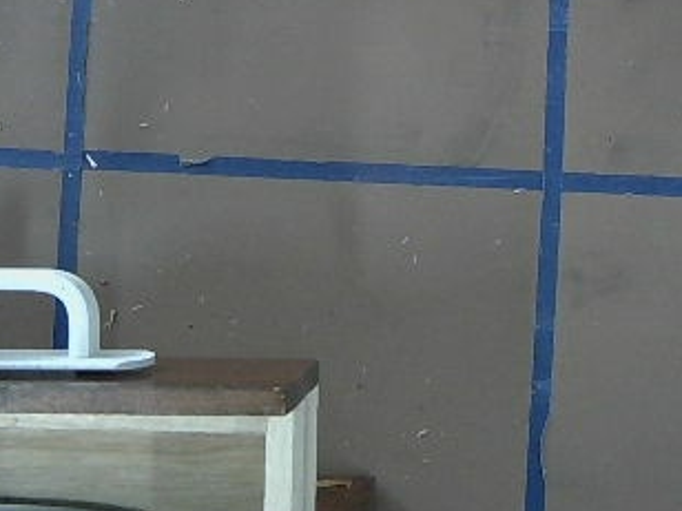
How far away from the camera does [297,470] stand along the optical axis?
362mm

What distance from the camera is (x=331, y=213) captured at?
52.4 cm

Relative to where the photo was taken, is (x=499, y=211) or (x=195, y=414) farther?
(x=499, y=211)

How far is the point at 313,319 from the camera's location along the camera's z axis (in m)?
0.528

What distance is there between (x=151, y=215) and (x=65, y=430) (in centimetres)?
15.8

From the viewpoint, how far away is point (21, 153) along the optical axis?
21.29 inches

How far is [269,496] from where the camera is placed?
36.3 centimetres

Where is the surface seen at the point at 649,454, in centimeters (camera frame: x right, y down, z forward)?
(15.5, 10.0, 51.2)

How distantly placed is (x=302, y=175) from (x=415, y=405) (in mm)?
130

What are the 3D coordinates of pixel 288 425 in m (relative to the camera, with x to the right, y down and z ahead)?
(-0.017, 0.057, 0.356)

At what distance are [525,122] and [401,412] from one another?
159 millimetres

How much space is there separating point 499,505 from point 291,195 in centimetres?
18.8

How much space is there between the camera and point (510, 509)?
0.522 meters

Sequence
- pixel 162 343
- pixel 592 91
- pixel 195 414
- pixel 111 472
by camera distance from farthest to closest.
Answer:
pixel 162 343
pixel 592 91
pixel 111 472
pixel 195 414

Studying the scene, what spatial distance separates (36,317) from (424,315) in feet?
0.648

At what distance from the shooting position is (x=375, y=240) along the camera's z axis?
522 mm

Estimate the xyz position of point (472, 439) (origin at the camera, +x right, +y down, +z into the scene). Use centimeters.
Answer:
(6.7, 9.3, 52.2)

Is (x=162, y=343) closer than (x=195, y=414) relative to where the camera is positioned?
No

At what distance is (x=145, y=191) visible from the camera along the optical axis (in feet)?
1.754

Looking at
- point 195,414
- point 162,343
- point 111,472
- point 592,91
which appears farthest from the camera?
point 162,343

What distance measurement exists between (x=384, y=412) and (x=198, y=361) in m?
0.098

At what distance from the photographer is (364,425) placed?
528 millimetres
